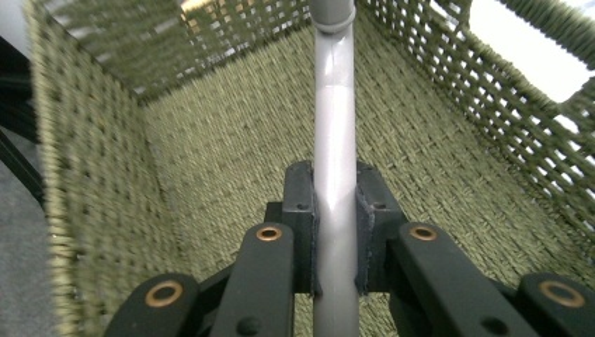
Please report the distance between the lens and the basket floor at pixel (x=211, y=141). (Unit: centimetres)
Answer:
27.3 cm.
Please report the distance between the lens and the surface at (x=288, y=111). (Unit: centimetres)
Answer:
27.3 cm.
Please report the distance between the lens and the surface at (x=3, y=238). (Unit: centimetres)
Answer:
95.3 cm.
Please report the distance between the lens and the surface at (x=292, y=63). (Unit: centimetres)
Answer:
29.6 cm.
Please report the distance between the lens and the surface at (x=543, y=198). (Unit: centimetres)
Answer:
20.8 cm.
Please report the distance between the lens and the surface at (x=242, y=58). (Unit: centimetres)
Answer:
30.8 cm.
